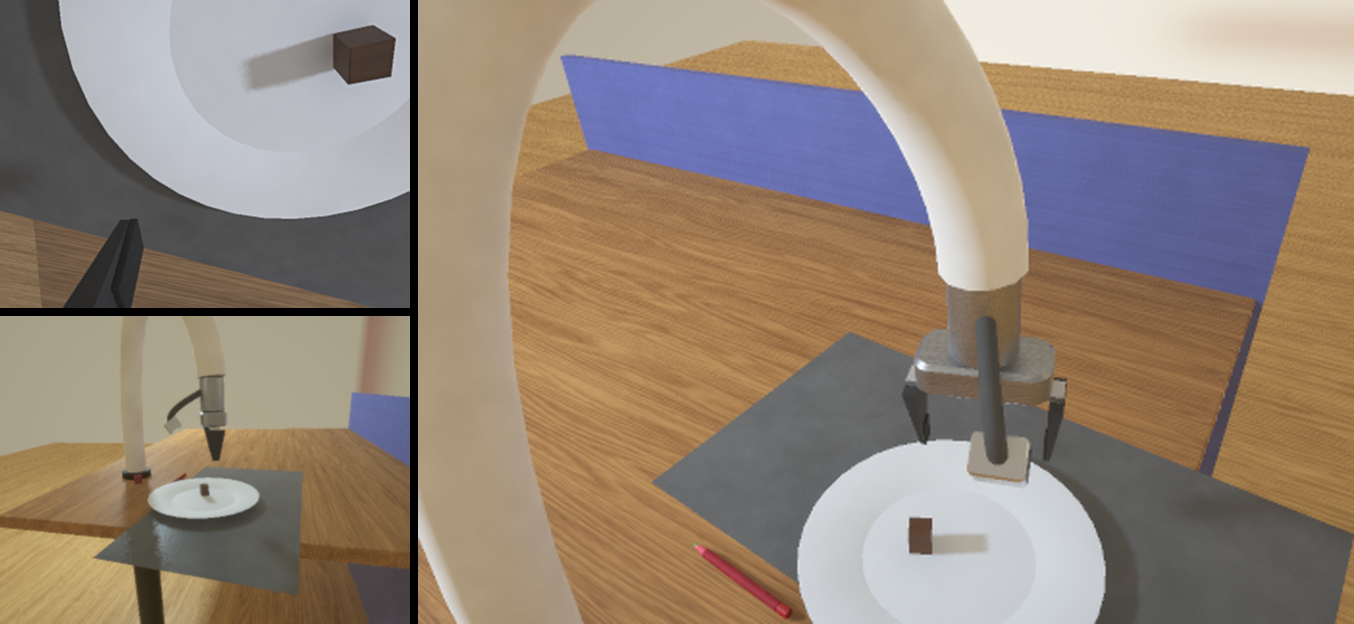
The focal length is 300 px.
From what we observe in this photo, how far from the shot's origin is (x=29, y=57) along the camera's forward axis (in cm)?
18.1

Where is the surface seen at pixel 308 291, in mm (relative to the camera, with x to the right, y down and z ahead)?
(107, 142, 320)

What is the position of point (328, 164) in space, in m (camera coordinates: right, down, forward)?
(0.085, 0.007, 0.210)

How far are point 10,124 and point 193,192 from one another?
14.1 cm

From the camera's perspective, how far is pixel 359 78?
0.489 ft

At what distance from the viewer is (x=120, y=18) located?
0.155 m

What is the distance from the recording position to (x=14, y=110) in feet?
0.669

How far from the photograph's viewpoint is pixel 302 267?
0.295 meters

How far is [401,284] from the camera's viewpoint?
304mm

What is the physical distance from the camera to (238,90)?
0.184 metres

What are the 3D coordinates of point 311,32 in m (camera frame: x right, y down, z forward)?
(0.058, -0.066, 0.162)

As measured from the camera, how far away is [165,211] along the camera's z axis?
0.257 metres

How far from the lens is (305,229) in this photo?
0.860 feet
